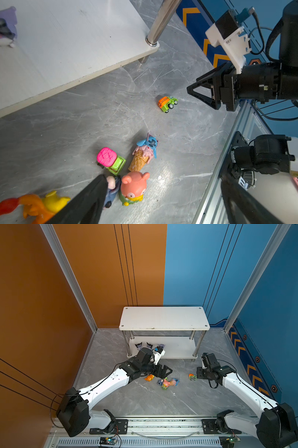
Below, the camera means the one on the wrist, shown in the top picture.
(1) The orange spiky creature at pixel (34, 205) is the target. How far do I shift sideways and vertically to align? In centimeters, please.
Solution: 15.1 centimeters to the left, 7.2 centimeters down
(2) From the wrist camera, does the cone at pixel (144, 153) show up left or right of the gripper?
Solution: Left
(3) Along the approach vector, what's the offset from the TCP to the orange spiky creature at pixel (34, 205)? In centimeters, please.
Solution: Around 2.4 centimeters
